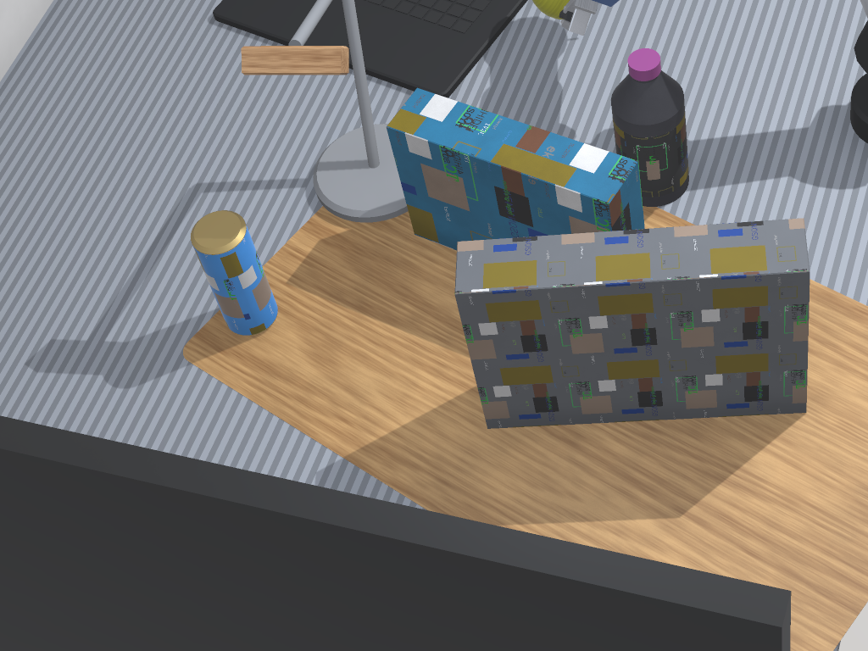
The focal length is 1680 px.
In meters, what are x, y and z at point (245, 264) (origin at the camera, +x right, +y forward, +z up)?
(-0.176, 1.568, 0.057)

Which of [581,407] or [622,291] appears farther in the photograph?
[581,407]

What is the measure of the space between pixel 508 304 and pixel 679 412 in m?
0.22

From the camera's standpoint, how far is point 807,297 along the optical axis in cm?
136.0

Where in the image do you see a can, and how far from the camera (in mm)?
(234, 272), 1567 mm

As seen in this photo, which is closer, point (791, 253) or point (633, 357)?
point (791, 253)

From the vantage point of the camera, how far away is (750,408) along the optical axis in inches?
58.67

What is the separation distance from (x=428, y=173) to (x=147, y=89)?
0.45m

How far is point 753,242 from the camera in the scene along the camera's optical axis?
4.462 ft

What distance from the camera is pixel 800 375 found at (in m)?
1.45

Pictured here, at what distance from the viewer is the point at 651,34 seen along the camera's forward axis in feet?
5.94

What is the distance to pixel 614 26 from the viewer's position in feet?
5.99

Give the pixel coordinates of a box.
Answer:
(637,323)

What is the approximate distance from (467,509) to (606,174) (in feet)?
1.05

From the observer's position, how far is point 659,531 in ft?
4.74

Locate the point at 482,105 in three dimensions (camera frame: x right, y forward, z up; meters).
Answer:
(0.052, 1.786, 0.233)

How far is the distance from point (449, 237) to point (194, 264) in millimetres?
267

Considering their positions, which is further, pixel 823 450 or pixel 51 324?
pixel 51 324

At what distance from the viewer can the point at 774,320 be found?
4.549 ft
